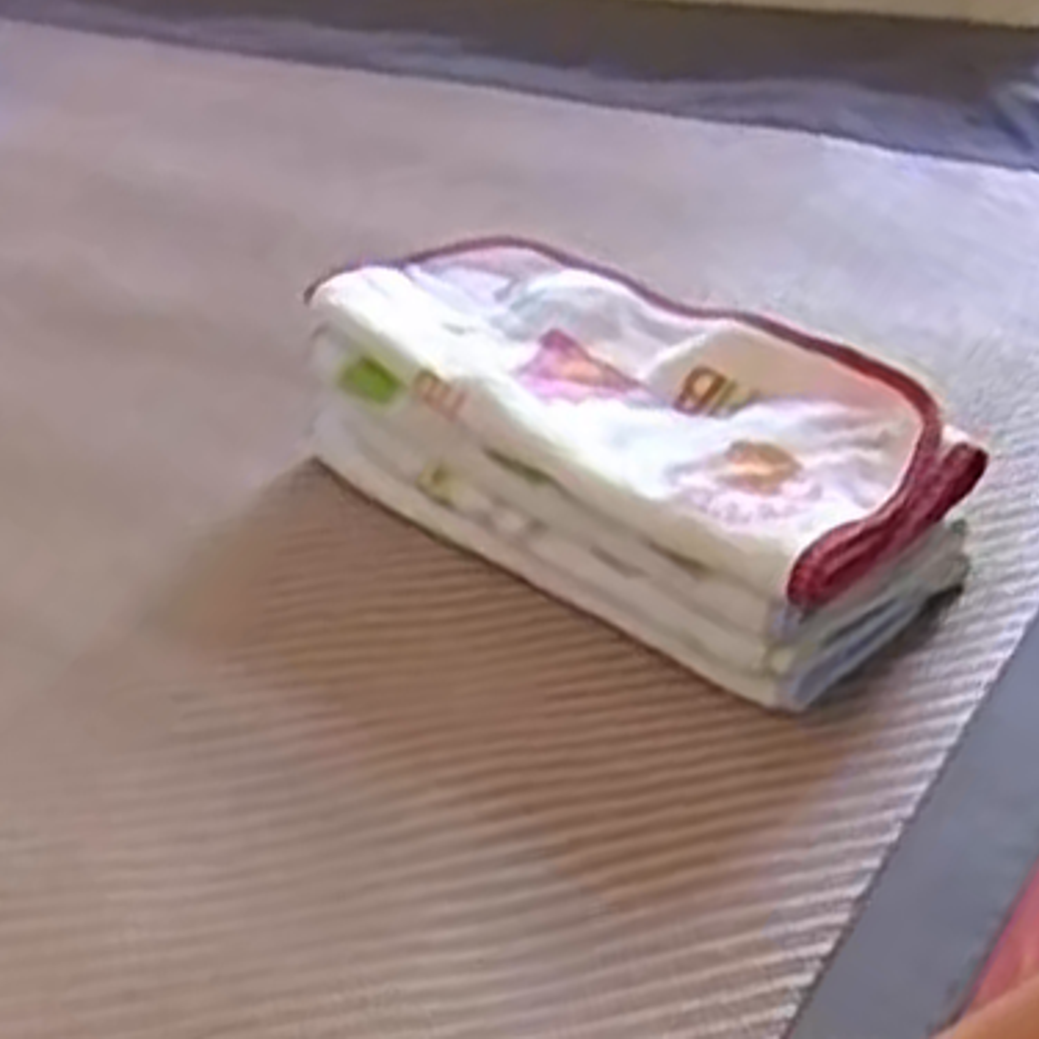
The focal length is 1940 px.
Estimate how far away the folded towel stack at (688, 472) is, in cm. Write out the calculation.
Opposite edges: (318, 280), (942, 594)
True span ≈ 26.7 cm
Apparent span = √((942 − 318)² + (594 − 280)²) = 699 px
Distance from the camera = focal length × true span / apparent span = 1940 × 26.7 / 699 = 74.1 cm
